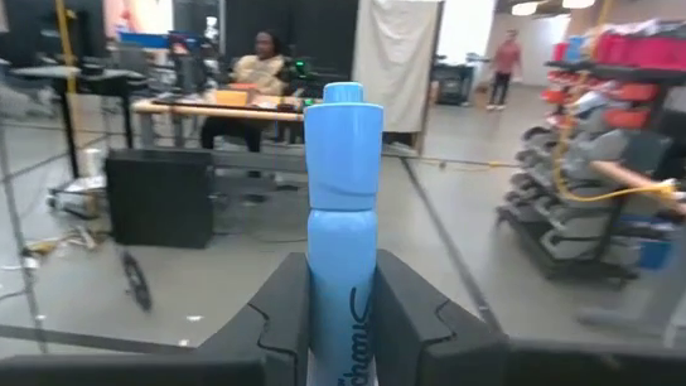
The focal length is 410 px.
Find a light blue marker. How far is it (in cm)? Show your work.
Position in the image: (343, 210)
Edge pixels: (307, 252), (376, 252)
Size in pixels = 376 − 307 = 69 px
Physical size ≈ 1.6 cm
Depth = focal length × physical size ÷ size in pixels = 410 × 1.6 ÷ 69 = 9.5 cm
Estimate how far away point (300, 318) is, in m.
0.069
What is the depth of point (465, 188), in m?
3.882
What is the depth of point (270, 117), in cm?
243.1
